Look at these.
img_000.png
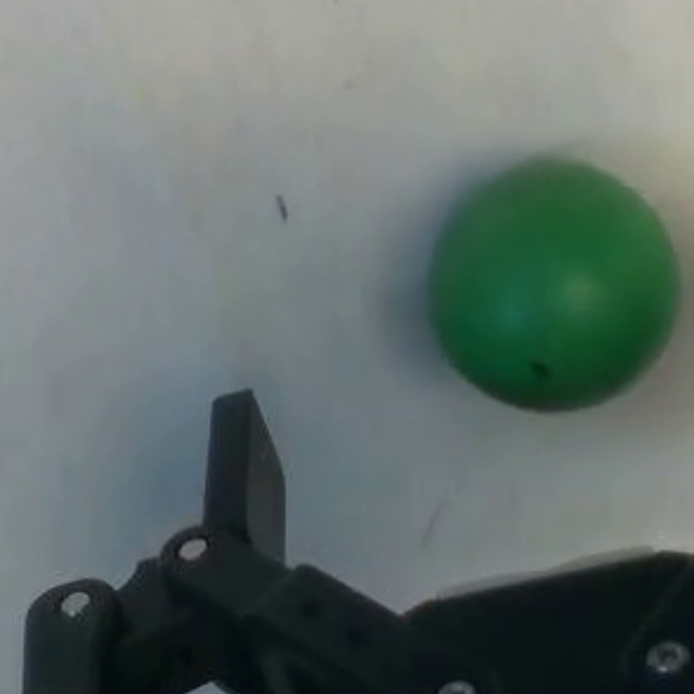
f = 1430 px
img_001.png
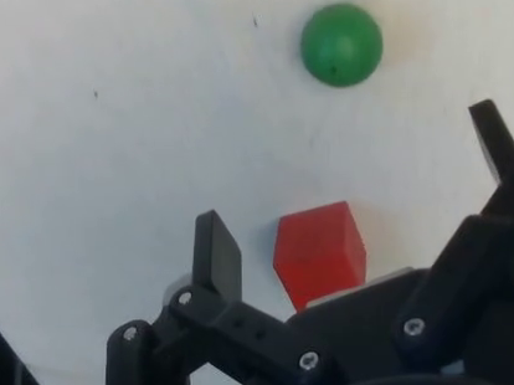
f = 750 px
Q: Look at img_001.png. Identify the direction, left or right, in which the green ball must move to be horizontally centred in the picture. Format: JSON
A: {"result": "left"}
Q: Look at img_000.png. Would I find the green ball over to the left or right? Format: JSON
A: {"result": "right"}
